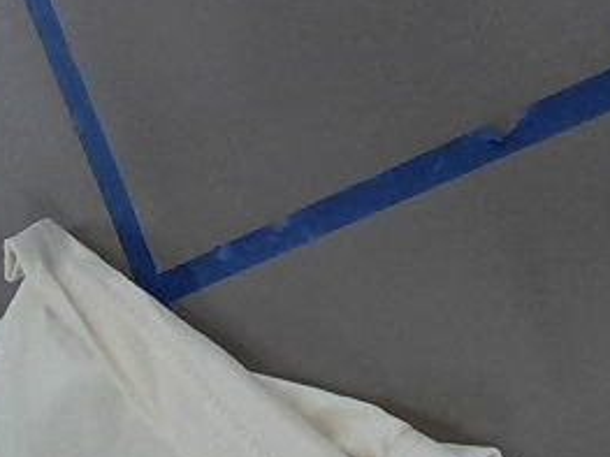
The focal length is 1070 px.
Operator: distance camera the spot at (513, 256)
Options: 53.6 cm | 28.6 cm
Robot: 28.6 cm
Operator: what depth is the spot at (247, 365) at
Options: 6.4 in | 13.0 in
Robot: 13.0 in
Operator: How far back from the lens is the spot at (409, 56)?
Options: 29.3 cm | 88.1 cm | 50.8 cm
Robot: 29.3 cm
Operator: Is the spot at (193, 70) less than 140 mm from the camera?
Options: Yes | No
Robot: No
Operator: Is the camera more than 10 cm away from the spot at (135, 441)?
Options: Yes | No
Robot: Yes
